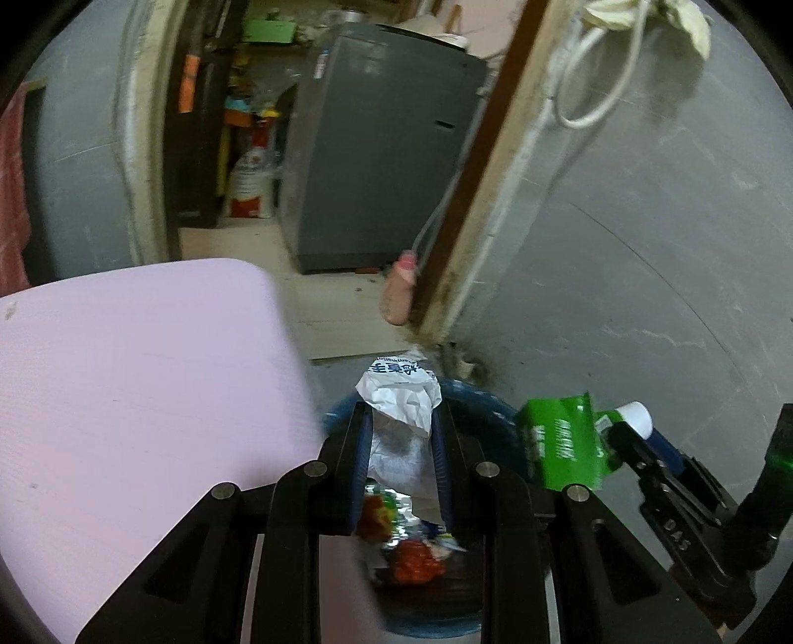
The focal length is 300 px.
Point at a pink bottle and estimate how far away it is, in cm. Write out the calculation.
Pixel: (399, 290)
Edge pixels: (391, 324), (407, 250)
Apparent size = √((407 - 391)² + (324 - 250)²) = 76 px
Physical size ≈ 23.3 cm
Distance = focal length · physical size / apparent size = 300 · 23.3 / 76 = 92.0 cm
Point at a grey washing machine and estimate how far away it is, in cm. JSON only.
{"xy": [377, 164], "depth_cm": 80.7}
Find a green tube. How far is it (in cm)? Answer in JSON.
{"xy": [560, 441], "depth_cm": 11.9}
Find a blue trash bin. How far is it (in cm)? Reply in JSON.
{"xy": [488, 402], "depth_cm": 32.5}
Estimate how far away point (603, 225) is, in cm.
48.5
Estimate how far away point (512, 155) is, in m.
0.534
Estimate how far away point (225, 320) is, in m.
0.175
